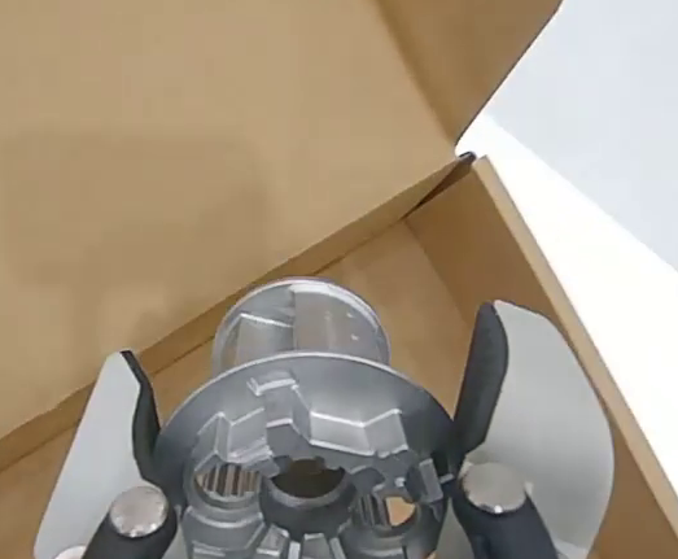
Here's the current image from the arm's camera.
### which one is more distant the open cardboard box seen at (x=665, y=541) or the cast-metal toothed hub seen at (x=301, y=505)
the open cardboard box

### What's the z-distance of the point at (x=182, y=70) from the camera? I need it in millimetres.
about 168 millimeters

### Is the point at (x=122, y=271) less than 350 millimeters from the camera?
yes

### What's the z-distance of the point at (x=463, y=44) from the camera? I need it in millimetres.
about 162 millimeters

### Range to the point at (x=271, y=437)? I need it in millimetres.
about 100 millimeters

